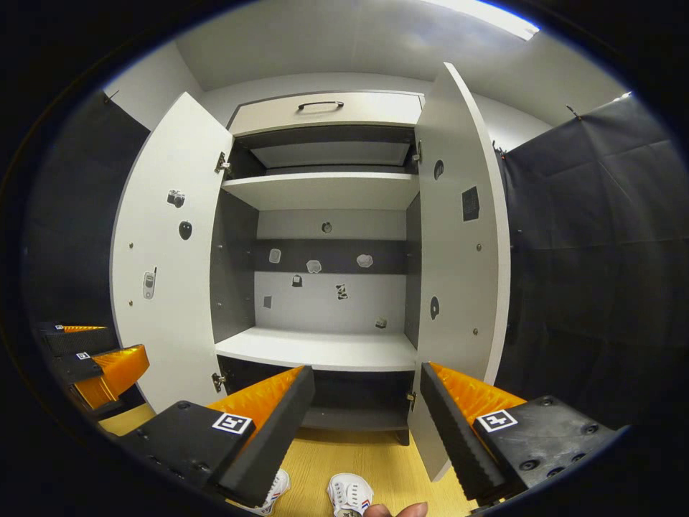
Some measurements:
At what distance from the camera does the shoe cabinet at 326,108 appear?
About 18.0 in
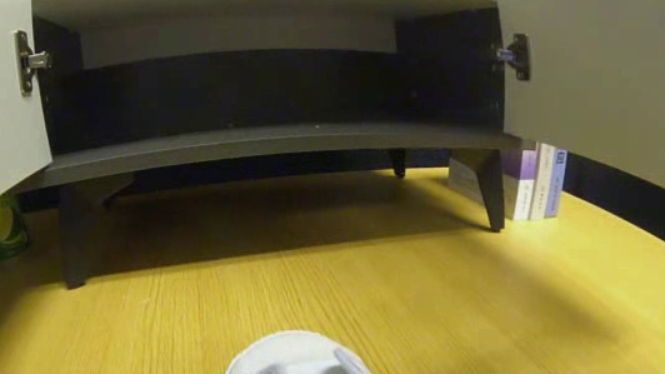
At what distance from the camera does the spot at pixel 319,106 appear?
About 24.2 in
